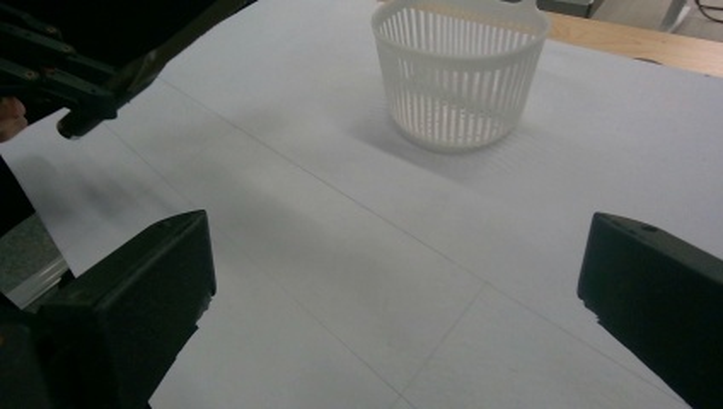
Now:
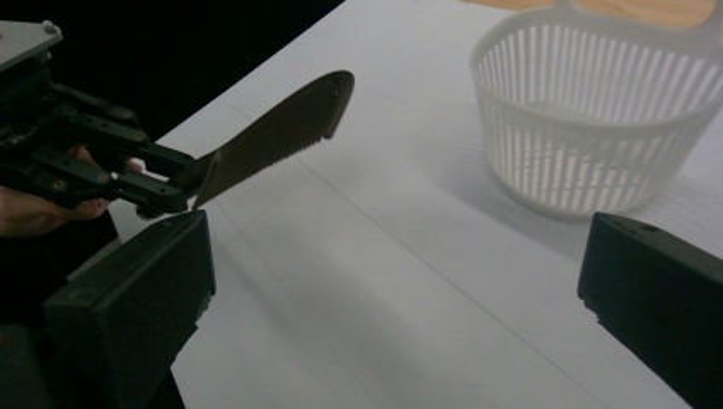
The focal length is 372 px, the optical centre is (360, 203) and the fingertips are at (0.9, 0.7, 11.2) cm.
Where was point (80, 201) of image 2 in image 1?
[3, 98]
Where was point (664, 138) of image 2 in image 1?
[513, 68]
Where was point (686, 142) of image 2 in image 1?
[526, 75]
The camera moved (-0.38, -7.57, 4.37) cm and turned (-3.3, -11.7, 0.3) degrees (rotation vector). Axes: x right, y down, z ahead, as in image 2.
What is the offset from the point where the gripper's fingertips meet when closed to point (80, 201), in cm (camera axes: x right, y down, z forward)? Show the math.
In image 1: (3, 98)
Lens distortion: small
Corrected for the turn = (3, 98) rotated by (3.3, 11.7, -0.3) degrees = (122, 94)
Shift in y = 94 − 201 = -107 px
Pixels from centre = 94 − 203 = -109 px
Depth = (focal length × move down − pixels from centre × move ahead) ÷ shift = (372 × (-7.57) − (-109) × 4.37) ÷ (-107) = (-2816.04 − (-476.33)) ÷ (-107) = -2339.71 ÷ (-107) = 21.9 cm
Right of the camera ≈ -16.7 cm
Down from the camera ≈ -0.1 cm
From the fingertips = (right, down, depth) − fingertips = (-16.7, -0.1, 21.9) − (0.9, 0.7, 11.2) = (-17.6, -0.8, 10.7) cm
Would the fingertips close on that exact spot? no
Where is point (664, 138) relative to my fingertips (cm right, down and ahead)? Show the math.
In image 1: (513, 68)
Lens distortion: small
Corrected for the turn = (513, 68) rotated by (3.3, 11.7, -0.3) degrees = (616, 24)
Shift in y = 24 − 138 = -114 px
Pixels from centre = 24 − 203 = -179 px
Depth = (focal length × move down − pixels from centre × move ahead) ÷ shift = (372 × (-7.57) − (-179) × 4.37) ÷ (-114) = (-2816.04 − (-782.23)) ÷ (-114) = -2033.81 ÷ (-114) = 17.8 cm
Right of the camera ≈ 14.7 cm
Down from the camera ≈ -3.2 cm
From the fingertips = (right, down, depth) − fingertips = (14.7, -3.2, 17.8) − (0.9, 0.7, 11.2) = (13.8, -3.9, 6.6) cm
Would the fingertips close on that exact spot? no
